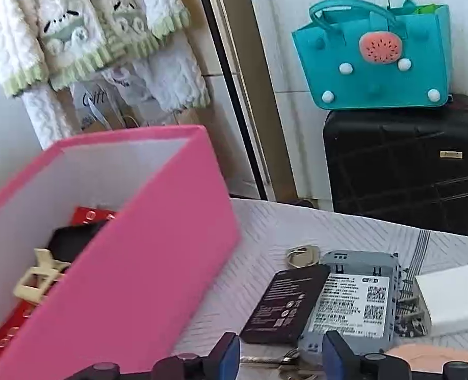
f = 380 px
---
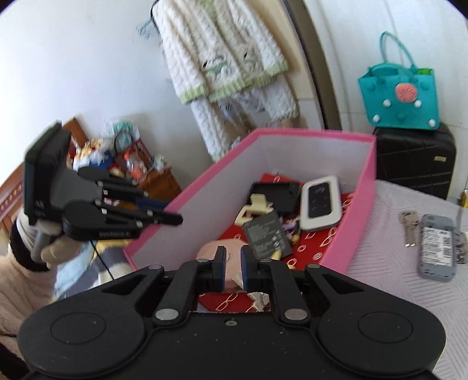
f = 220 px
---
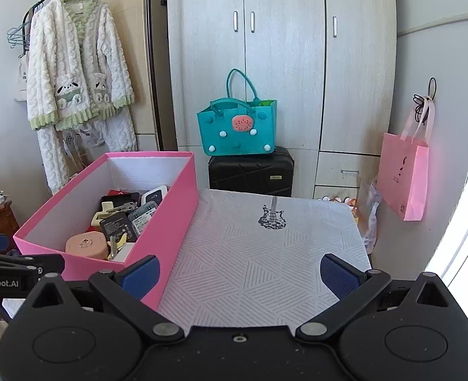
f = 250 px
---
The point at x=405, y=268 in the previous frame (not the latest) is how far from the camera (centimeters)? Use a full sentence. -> The camera depth at the point at x=405, y=268 in the previous frame (not the latest) is 19.1 centimeters.
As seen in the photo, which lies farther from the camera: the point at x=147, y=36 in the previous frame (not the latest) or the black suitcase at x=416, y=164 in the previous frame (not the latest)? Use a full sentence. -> Between the point at x=147, y=36 in the previous frame (not the latest) and the black suitcase at x=416, y=164 in the previous frame (not the latest), the object deeper in the scene is the point at x=147, y=36 in the previous frame (not the latest).
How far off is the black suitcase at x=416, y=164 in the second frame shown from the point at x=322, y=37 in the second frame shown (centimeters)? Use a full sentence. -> The point at x=322, y=37 in the second frame shown and the black suitcase at x=416, y=164 in the second frame shown sit about 64.8 centimeters from each other.
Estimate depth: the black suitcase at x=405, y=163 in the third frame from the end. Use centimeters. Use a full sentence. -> The z-distance from the camera to the black suitcase at x=405, y=163 in the third frame from the end is 74.7 centimeters.
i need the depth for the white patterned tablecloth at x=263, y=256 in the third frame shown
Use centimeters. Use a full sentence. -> The white patterned tablecloth at x=263, y=256 in the third frame shown has a depth from the camera of 37.8 centimeters.
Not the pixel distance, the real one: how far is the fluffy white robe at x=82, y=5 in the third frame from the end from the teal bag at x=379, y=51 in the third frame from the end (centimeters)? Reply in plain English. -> Straight-line distance, the fluffy white robe at x=82, y=5 in the third frame from the end to the teal bag at x=379, y=51 in the third frame from the end: 75.5 centimeters.
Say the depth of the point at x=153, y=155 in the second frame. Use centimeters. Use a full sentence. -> Measured from the camera, the point at x=153, y=155 in the second frame is 145.2 centimeters away.
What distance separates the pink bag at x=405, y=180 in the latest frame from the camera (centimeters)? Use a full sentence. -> The distance between the lens and the pink bag at x=405, y=180 in the latest frame is 71.6 centimeters.
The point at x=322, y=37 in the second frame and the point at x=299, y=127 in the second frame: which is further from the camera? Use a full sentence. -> Comparing the point at x=322, y=37 in the second frame with the point at x=299, y=127 in the second frame, the object at greater depth is the point at x=299, y=127 in the second frame.
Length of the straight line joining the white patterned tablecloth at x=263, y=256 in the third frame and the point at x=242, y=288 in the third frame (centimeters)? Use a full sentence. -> The 3D distance between the white patterned tablecloth at x=263, y=256 in the third frame and the point at x=242, y=288 in the third frame comes to 7.1 centimeters.
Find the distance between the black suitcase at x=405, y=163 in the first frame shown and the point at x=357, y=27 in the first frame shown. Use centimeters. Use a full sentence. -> Measured in 3D, the distance from the black suitcase at x=405, y=163 in the first frame shown to the point at x=357, y=27 in the first frame shown is 30.2 centimeters.
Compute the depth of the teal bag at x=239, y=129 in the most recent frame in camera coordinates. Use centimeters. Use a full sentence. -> The camera sees the teal bag at x=239, y=129 in the most recent frame at a depth of 95.7 centimeters.
